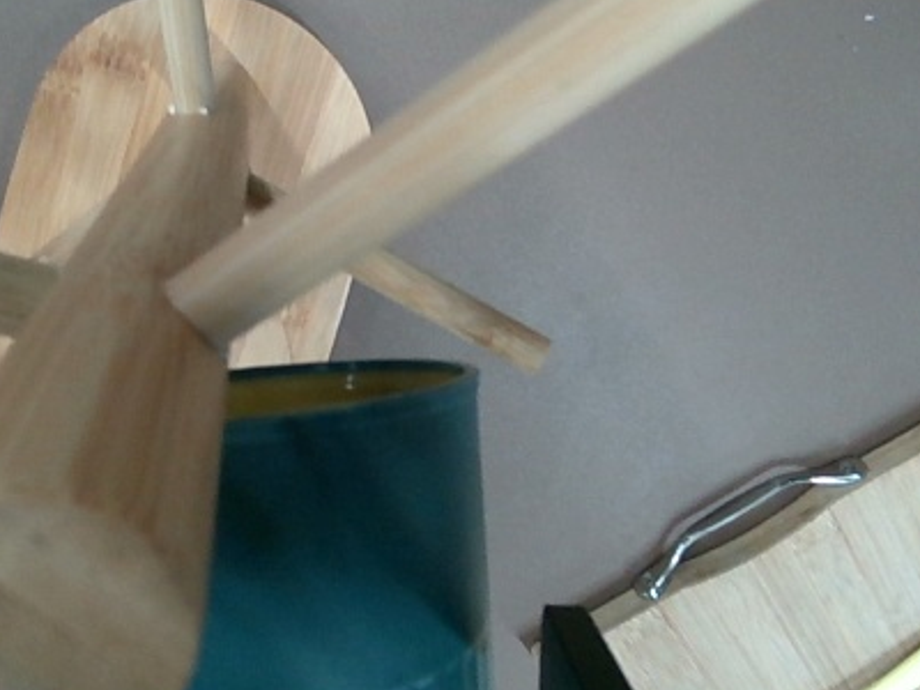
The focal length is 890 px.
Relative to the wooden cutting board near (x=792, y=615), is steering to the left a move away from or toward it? Away from.
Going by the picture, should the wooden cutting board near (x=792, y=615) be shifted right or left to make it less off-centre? Left.
